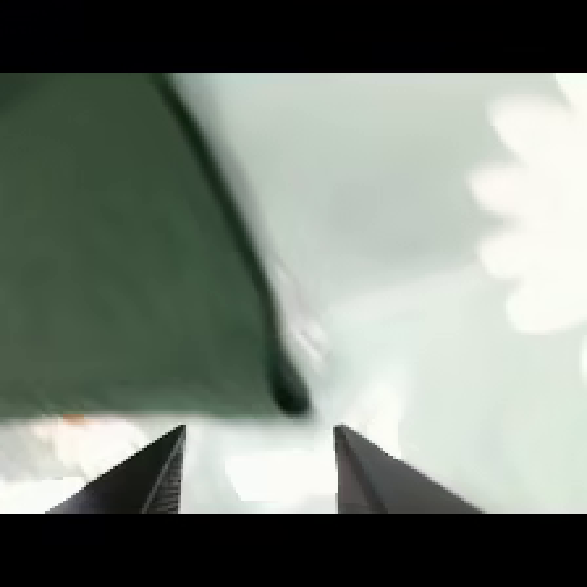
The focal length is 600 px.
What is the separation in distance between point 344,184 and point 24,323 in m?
0.228

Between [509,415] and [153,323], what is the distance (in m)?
0.164

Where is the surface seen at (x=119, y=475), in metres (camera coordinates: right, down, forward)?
(-0.034, 0.037, 0.150)

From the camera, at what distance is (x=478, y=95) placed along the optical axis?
16.9 cm

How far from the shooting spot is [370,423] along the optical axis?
248mm

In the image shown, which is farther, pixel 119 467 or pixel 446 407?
pixel 446 407

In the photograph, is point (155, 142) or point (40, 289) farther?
point (40, 289)

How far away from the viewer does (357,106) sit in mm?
188

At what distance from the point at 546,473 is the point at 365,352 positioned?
0.250ft

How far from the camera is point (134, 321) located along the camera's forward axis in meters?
0.299

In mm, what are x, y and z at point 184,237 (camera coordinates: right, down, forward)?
(-30, -38, 254)

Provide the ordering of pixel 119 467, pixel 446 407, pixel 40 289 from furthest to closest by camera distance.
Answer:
1. pixel 40 289
2. pixel 446 407
3. pixel 119 467

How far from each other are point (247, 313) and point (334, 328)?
0.133 ft

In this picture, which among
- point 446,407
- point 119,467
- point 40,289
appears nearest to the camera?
point 119,467

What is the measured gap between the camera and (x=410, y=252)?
0.202 metres

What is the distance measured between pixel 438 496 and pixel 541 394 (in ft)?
0.273

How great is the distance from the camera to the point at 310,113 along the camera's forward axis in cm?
19.8

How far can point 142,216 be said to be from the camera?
10.30 inches

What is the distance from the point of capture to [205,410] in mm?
303

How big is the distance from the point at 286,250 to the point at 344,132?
51 mm

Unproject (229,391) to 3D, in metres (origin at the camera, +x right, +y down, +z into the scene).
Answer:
(-0.012, 0.031, 0.286)

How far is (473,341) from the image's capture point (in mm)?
205

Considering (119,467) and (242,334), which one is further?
(242,334)
